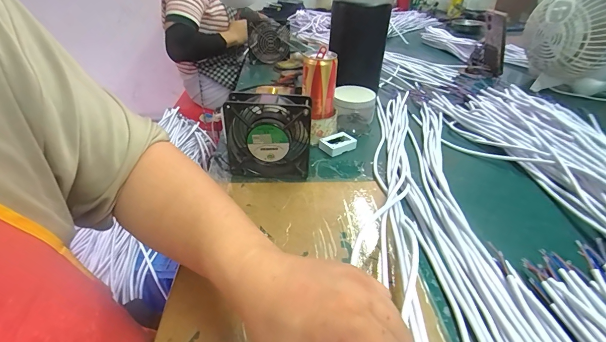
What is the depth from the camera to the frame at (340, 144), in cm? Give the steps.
Opposite edges: (321, 150), (355, 138)
True size across the view ≈ 6.4 cm
Size in the image = √((355 − 321)² + (150 − 138)²) = 36 px
Focal length ≈ 320 px
Depth = focal length × true size ÷ size in the image = 320 × 6.4 ÷ 36 = 56.9 cm
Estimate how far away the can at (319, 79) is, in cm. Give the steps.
Opposite edges: (320, 47), (318, 119)
True size across the view ≈ 12.4 cm
Size in the image = √((320 − 318)² + (119 − 47)²) = 72 px
Depth = focal length × true size ÷ size in the image = 320 × 12.4 ÷ 72 = 55.1 cm
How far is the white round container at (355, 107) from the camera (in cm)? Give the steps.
Opposite edges: (355, 85), (355, 135)
True size across the view ≈ 9.8 cm
Size in the image = 135 − 85 = 50 px
Depth = focal length × true size ÷ size in the image = 320 × 9.8 ÷ 50 = 62.7 cm
